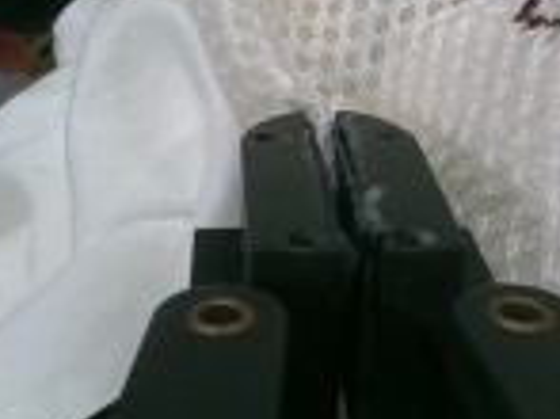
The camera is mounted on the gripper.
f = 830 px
The distance between the lens and pixel 306,62 is 15.1 cm.
Seen from the camera, pixel 1,17 lies at a depth of 19.7 cm.
The camera depth at pixel 371,283 is 8.0 cm.
Of pixel 226,382 and pixel 222,28, the camera is farther from pixel 222,28.
Between pixel 260,173 and pixel 196,359, the greater distance from the camera belongs to pixel 260,173.
The distance separating pixel 226,382 and pixel 260,173 is roughly 3.5 cm.
